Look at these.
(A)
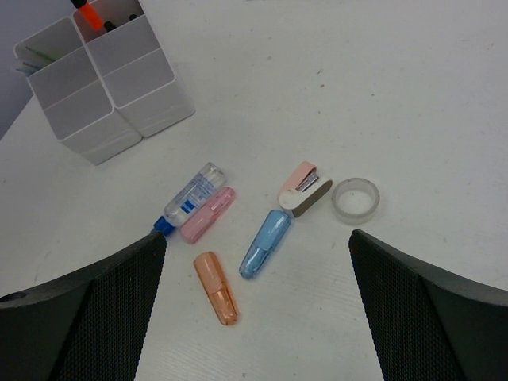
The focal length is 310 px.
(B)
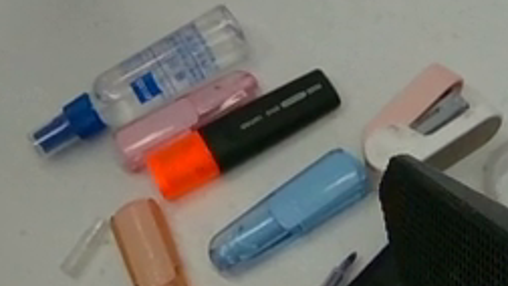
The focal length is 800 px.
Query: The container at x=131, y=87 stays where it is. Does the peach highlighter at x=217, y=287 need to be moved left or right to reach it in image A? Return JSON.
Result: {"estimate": "left"}
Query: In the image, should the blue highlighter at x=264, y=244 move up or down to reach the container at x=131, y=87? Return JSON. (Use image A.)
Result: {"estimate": "up"}
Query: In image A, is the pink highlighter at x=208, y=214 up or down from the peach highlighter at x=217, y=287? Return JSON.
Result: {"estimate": "up"}
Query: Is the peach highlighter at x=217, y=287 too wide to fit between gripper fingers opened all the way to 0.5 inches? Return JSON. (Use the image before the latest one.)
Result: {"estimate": true}
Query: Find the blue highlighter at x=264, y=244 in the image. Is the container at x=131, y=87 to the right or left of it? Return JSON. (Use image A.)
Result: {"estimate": "left"}
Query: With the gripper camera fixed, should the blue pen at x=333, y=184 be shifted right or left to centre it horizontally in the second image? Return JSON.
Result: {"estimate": "left"}
